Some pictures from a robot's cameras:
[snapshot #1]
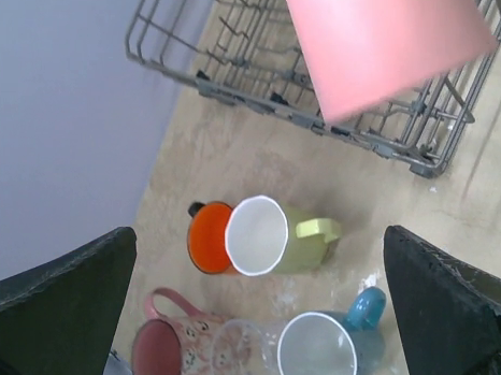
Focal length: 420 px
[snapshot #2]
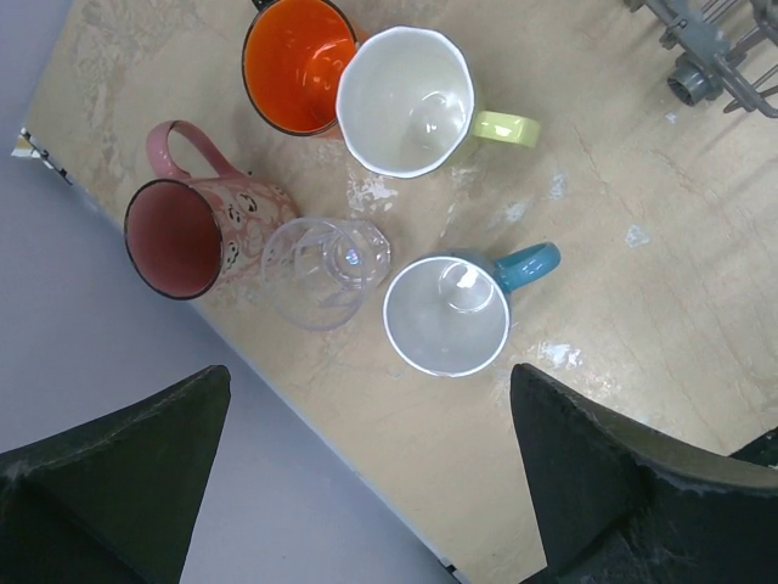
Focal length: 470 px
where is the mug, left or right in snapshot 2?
Left.

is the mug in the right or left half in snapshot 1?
Right.

